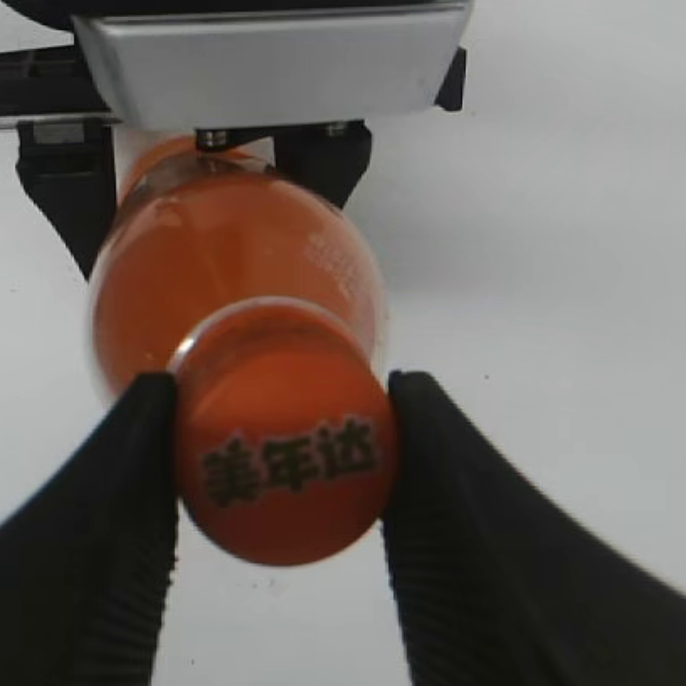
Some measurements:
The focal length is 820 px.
Turn the image a quarter turn counterclockwise. Which of the bottle @ (239, 283) or the orange cap @ (286, 436) would then be further left?
Answer: the bottle
To centre the bottle @ (239, 283) in the photo, should the bottle @ (239, 283) be slid right or left, as seen from the camera?
Answer: right
